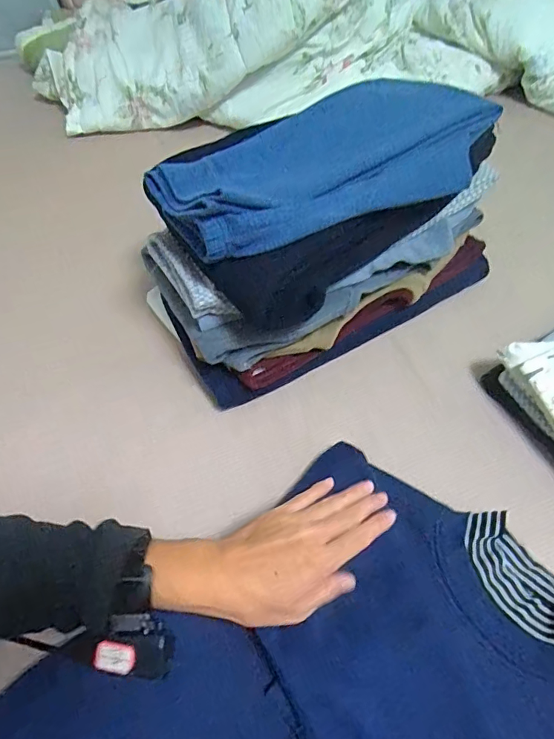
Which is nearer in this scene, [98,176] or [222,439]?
[222,439]

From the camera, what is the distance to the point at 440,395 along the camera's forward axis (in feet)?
1.859

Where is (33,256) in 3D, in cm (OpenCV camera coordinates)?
(-47.6, -22.1, 94.1)

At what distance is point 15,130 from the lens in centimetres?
89.3

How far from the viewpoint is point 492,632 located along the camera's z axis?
41.7 centimetres

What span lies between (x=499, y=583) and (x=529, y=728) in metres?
0.106

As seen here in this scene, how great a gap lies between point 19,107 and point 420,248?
87.3cm

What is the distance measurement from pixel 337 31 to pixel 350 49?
3.8 centimetres

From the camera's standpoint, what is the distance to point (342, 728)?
1.243 feet

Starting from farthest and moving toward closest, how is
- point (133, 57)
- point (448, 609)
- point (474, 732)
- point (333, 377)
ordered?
point (133, 57) > point (333, 377) > point (448, 609) > point (474, 732)

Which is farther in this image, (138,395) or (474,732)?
(138,395)

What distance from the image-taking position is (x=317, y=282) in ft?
1.590

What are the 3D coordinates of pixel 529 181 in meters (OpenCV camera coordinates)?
(0.527, -0.394, 1.004)

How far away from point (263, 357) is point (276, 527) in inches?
7.74

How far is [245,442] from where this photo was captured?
0.553 meters

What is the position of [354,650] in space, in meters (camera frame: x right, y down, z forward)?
(0.066, 0.239, 0.410)

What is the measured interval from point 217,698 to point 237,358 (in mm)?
307

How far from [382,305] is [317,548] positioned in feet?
1.017

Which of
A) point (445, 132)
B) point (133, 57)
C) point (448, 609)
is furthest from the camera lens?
point (133, 57)

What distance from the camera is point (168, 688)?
39.8cm

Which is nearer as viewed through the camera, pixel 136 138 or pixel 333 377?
pixel 333 377

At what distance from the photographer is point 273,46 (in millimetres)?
761

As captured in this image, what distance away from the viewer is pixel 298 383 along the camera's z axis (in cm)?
57.9
